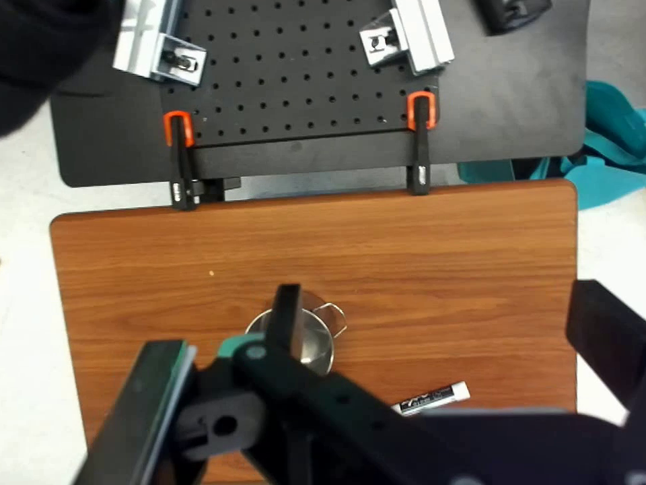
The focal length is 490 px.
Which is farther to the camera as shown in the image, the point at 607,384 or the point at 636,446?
the point at 607,384

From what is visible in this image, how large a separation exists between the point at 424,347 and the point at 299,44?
35.7 cm

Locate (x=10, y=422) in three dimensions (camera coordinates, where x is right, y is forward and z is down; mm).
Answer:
(-949, 1565, 549)

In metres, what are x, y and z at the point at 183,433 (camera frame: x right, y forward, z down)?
(-0.025, 0.090, 0.034)

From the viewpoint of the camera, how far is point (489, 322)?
545mm

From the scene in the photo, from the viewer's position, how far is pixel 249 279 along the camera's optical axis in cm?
57.7

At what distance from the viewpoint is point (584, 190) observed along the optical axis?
0.736 m

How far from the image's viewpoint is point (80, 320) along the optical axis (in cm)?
61.6

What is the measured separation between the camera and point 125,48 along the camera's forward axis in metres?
0.511

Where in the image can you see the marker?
[429, 400]

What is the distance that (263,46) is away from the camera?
517 millimetres

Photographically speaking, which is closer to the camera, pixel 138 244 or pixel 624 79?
pixel 138 244

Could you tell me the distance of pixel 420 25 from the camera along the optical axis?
0.447 m

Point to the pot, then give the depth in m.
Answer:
(317, 340), 0.567 m

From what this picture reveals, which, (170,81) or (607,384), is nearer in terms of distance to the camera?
(607,384)

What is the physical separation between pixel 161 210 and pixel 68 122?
0.141 meters

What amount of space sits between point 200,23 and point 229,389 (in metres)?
0.500

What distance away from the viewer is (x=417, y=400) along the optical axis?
1.873ft

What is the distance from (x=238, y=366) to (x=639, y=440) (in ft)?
0.256
